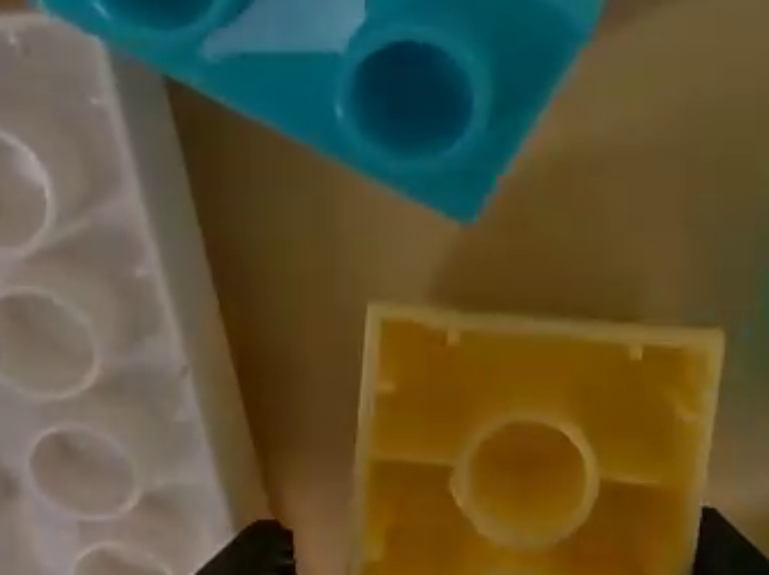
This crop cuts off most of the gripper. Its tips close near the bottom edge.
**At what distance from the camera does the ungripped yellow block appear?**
8.0 cm.

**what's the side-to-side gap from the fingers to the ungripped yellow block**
Right 0.3 cm.

